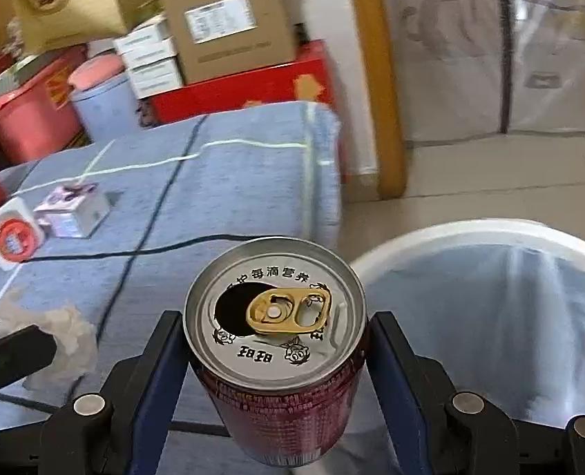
Is the spot at pixel 291,128 at less than 300 millimeters from the camera? no
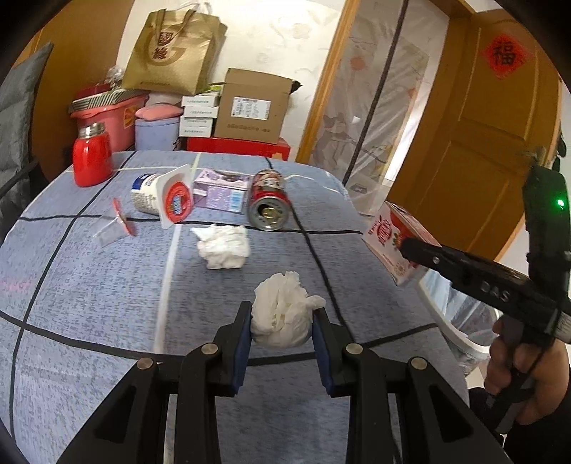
Is the spot at pixel 159,309 at less than 88 millimeters from the camera? no
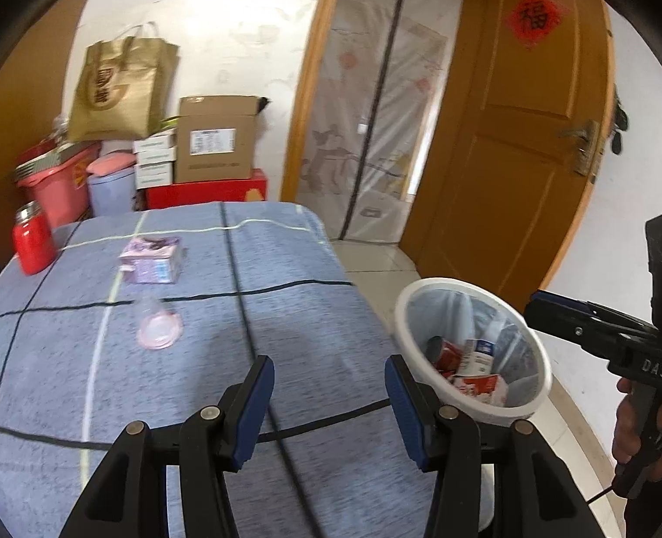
Is the spot at pixel 163,227 at less than 200 millimeters from the camera? no
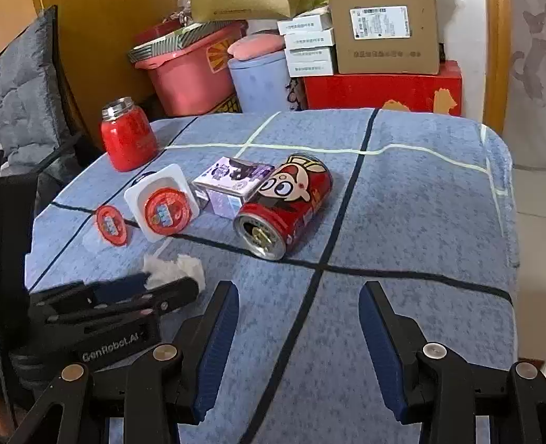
Is the spot at pixel 383,53 at less than 1100 millimeters from the camera? yes
